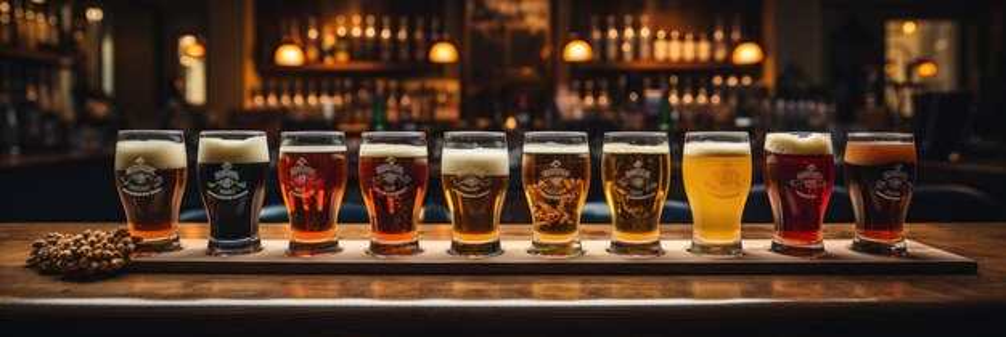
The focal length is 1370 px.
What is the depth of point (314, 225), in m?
1.509
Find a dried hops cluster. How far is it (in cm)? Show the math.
Location: (82, 252)
Edge pixels: (28, 259), (135, 246)
Size in the image = √((135 − 28)² + (259 − 246)²) = 108 px
Actual size ≈ 11.1 cm
Distance from the camera = focal length × actual size / size in the image = 1370 × 11.1 / 108 = 140.8 cm
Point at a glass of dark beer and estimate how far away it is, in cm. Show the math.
Location: (233, 188)
Edge pixels: (232, 132), (233, 254)
Size in the image = √((233 − 232)² + (254 − 132)²) = 122 px
Actual size ≈ 13.5 cm
Distance from the camera = focal length × actual size / size in the image = 1370 × 13.5 / 122 = 151.6 cm
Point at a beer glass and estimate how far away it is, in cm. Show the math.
Location: (556, 190)
Edge pixels: (555, 132), (556, 255)
Size in the image = √((556 − 555)² + (255 − 132)²) = 123 px
Actual size ≈ 13.5 cm
Distance from the camera = focal length × actual size / size in the image = 1370 × 13.5 / 123 = 150.4 cm
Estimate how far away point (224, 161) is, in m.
1.505
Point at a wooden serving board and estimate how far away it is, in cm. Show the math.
Location: (556, 265)
Edge pixels: (132, 265), (974, 265)
Size in the image = 974 − 132 = 842 px
Actual size ≈ 88.0 cm
Distance from the camera = focal length × actual size / size in the image = 1370 × 88.0 / 842 = 143.2 cm
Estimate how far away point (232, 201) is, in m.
1.506
